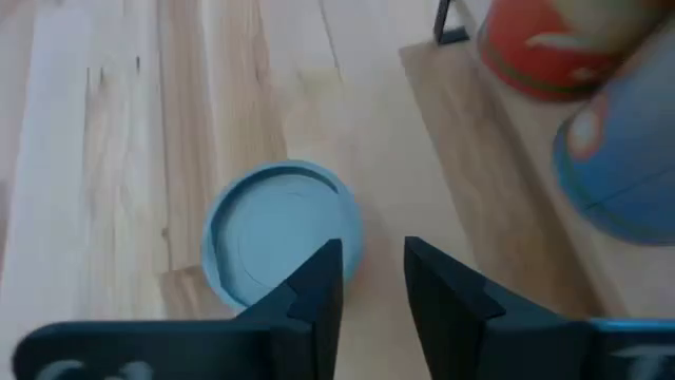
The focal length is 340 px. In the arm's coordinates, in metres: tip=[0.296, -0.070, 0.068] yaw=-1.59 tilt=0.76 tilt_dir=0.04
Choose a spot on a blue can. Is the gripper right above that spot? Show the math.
Blue can: pixel (622, 157)
Going straight down, the gripper lands at: (368, 287)
Offset right in the picture ≈ 0.090 m
Offset up in the picture ≈ 0.034 m
Picture right, in the arm's axes = (cos(yaw), sin(yaw)) = (cos(-1.59), sin(-1.59)) = (-0.019, -1.000)
Picture up, in the arm's axes = (-sin(yaw), cos(yaw)) = (1.000, -0.019)
Move = offset right × picture right + offset up × picture up = 0.090 × (-0.019, -1.000) + 0.034 × (1.000, -0.019) = (0.032, -0.091) m
New position = tip + move = (0.296, -0.070) + (0.032, -0.091) = (0.328, -0.161) m
Length of the move = √(0.032² + (-0.091)²) = 0.096 m
Lined up (within 0.02 m)? 0.096 ≥ 0.02, so no
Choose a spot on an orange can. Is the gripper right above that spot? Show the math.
Orange can: pixel (538, 42)
Going straight down, the gripper lands at: (368, 287)
Offset right in the picture ≈ 0.071 m
Offset up in the picture ≈ 0.087 m
Picture right, in the arm's axes = (cos(yaw), sin(yaw)) = (cos(-1.59), sin(-1.59)) = (-0.019, -1.000)
Picture up, in the arm's axes = (-sin(yaw), cos(yaw)) = (1.000, -0.019)
Move = offset right × picture right + offset up × picture up = 0.071 × (-0.019, -1.000) + 0.087 × (1.000, -0.019) = (0.086, -0.073) m
New position = tip + move = (0.296, -0.070) + (0.086, -0.073) = (0.382, -0.143) m
Length of the move = √(0.086² + (-0.073)²) = 0.113 m
Lined up (within 0.02 m)? 0.113 ≥ 0.02, so no
